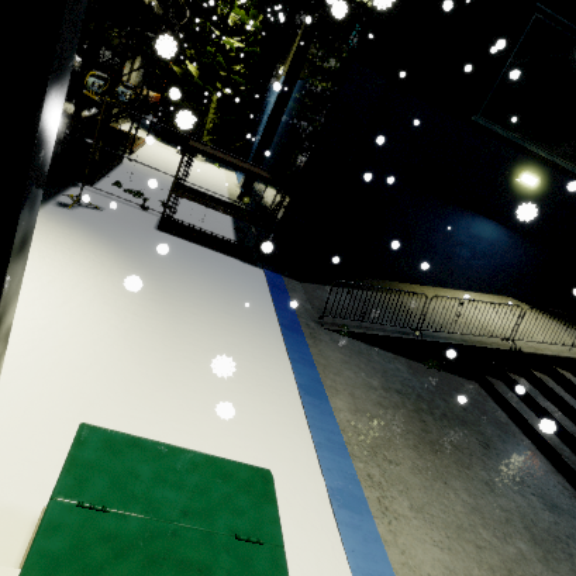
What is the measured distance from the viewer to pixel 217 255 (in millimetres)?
10762

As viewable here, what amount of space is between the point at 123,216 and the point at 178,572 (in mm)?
9389

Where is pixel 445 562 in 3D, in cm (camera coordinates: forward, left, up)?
(476, -164, -290)

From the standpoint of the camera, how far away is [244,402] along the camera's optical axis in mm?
5788

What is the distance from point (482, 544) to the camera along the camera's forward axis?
17.4 feet

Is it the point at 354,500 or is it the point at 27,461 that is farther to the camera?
the point at 354,500

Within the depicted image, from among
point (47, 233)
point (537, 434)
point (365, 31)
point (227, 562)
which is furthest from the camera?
point (365, 31)

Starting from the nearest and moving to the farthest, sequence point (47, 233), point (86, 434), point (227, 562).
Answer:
point (227, 562)
point (86, 434)
point (47, 233)

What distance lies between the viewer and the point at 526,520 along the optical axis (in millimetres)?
6188

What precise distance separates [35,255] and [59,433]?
3.88 meters

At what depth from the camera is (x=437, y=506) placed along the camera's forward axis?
5.59 meters

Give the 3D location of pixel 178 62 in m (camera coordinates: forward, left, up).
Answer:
(25.46, 6.27, 12.63)

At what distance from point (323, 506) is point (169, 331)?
129 inches

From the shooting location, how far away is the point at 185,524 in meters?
2.46

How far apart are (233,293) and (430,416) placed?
4.27m

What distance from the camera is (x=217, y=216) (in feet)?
47.0

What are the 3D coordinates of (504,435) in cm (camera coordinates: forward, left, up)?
(843, -392, -272)

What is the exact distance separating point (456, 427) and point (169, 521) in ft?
21.6

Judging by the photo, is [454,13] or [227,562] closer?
[227,562]

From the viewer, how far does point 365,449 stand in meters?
6.00

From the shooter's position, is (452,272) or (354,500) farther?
(452,272)

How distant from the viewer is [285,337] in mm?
8127

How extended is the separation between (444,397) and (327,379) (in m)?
2.83
